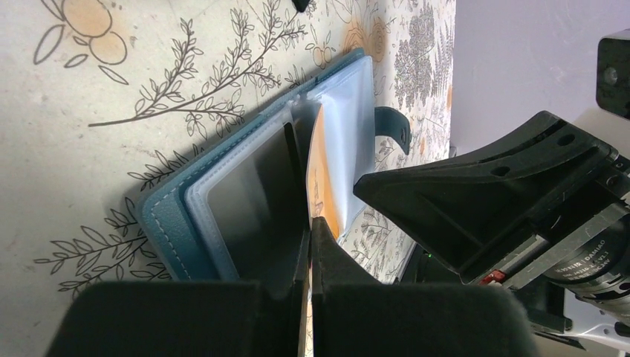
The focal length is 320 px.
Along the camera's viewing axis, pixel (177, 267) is 9.3 cm out.
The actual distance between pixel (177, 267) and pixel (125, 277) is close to 1.3 cm.
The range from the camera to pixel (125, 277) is 8.8 cm.
